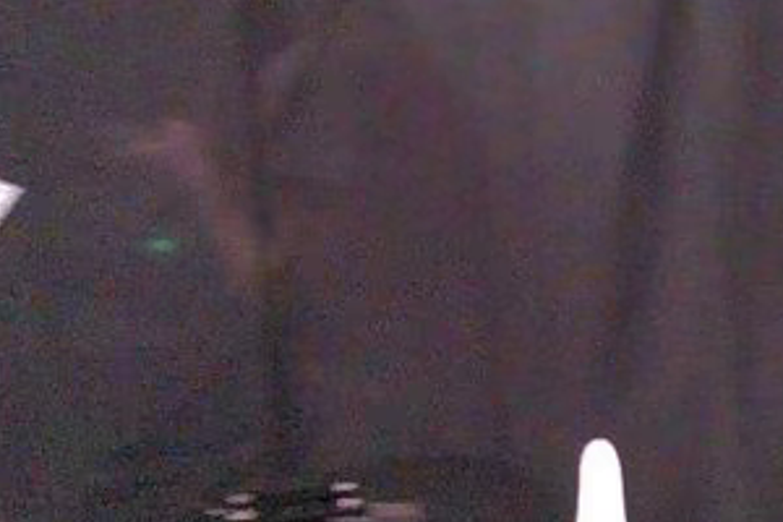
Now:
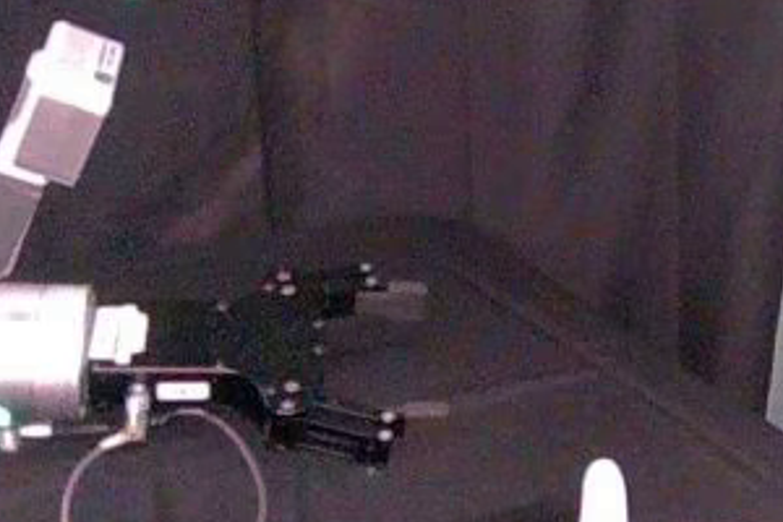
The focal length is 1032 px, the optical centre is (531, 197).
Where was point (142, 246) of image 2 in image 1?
[132, 495]
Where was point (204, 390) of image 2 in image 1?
out of view
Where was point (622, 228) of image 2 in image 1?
[674, 460]
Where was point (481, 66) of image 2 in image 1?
[507, 283]
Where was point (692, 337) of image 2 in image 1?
out of view
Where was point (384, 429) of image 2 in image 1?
out of view
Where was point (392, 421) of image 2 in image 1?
out of view
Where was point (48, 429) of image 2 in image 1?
out of view
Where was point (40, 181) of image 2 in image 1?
out of view
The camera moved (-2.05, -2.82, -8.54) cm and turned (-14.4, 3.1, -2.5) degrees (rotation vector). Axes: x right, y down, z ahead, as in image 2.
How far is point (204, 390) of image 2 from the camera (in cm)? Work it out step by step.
Match in image 1: out of view, so can't triangulate
Depth ≈ 44.1 cm
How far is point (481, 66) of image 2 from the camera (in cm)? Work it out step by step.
Match in image 1: (507, 283)
Lens distortion: small
Without the rotation = (507, 283) rotated by (14.4, -3.1, 2.5) degrees = (452, 19)
Disparity in y = 19 − 66 = -47 px
Pixels from centre = 19 − 197 = -178 px
Depth = (focal length × move down − pixels from centre × move ahead) ÷ disparity = (1032 × (-2.82) − (-178) × (-8.54)) ÷ (-47) = (-2910.24 − 1520.12) ÷ (-47) = -4430.36 ÷ (-47) = 94.3 cm
